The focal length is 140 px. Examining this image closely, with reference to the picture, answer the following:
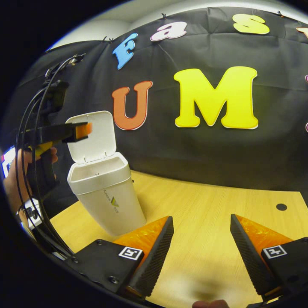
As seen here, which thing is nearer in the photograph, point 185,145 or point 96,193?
point 96,193

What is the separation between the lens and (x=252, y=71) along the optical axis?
0.331 meters

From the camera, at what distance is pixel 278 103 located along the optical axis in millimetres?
309

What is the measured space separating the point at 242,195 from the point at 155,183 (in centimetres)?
47.6

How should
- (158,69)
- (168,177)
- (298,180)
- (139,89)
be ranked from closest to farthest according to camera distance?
(298,180) < (158,69) < (139,89) < (168,177)

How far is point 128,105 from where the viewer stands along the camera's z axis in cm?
75.1

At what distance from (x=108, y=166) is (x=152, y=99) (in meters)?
0.408

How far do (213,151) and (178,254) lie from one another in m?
0.482

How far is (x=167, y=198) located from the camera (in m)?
0.619

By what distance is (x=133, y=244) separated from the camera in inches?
3.56

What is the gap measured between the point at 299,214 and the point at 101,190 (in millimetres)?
740

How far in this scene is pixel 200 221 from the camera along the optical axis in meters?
0.432

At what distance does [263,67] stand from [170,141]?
571 mm

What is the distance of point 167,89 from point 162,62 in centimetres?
19.2

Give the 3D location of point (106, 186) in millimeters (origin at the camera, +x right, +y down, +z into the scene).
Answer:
(-149, 102, 384)

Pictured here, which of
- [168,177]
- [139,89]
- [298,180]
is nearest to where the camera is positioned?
[298,180]

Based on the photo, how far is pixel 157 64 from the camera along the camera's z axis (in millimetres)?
577

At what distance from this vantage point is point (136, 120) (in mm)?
746

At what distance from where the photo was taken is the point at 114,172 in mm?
389

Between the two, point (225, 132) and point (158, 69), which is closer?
point (225, 132)

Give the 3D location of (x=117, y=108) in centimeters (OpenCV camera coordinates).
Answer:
(-25.0, -31.5, 81.4)

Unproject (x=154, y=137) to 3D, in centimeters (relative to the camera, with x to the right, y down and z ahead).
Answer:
(-0.3, -9.6, 71.2)
